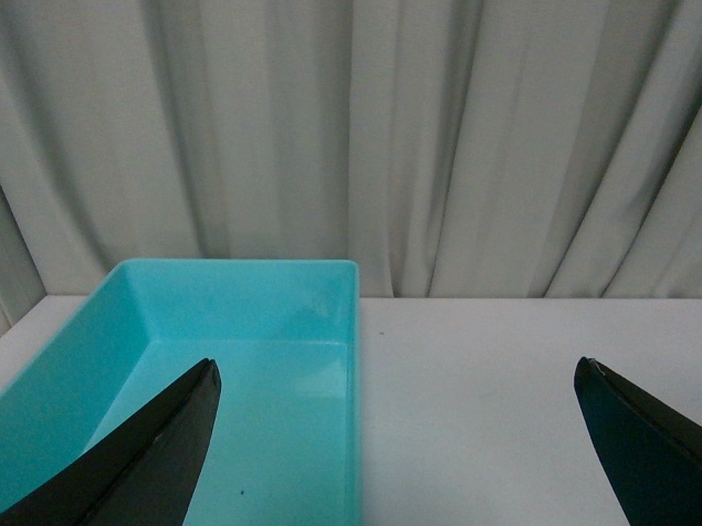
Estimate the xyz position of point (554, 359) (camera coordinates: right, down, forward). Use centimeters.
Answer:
(22.2, 10.5, 47.7)

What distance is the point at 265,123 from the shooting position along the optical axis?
437mm

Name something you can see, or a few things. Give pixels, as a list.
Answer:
- turquoise bin (220, 285)

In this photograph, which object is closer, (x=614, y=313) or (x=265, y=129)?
(x=265, y=129)

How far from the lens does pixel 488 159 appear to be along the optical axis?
453mm

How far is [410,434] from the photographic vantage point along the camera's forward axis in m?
0.392

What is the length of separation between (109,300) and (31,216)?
0.185 m

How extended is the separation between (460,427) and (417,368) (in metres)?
0.082

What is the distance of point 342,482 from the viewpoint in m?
0.344

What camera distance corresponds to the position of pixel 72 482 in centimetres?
6.3

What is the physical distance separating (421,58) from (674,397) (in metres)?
0.413

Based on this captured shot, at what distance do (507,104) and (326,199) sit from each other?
208 millimetres

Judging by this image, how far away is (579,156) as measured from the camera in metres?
0.471

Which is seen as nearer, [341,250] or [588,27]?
[588,27]

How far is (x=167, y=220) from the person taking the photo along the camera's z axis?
1.632 ft

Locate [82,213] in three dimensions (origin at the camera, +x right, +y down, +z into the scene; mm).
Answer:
(-314, -58, 513)

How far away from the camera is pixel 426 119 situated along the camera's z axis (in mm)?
440

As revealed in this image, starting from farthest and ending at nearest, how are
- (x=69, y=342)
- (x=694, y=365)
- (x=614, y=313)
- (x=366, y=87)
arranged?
(x=614, y=313), (x=694, y=365), (x=366, y=87), (x=69, y=342)
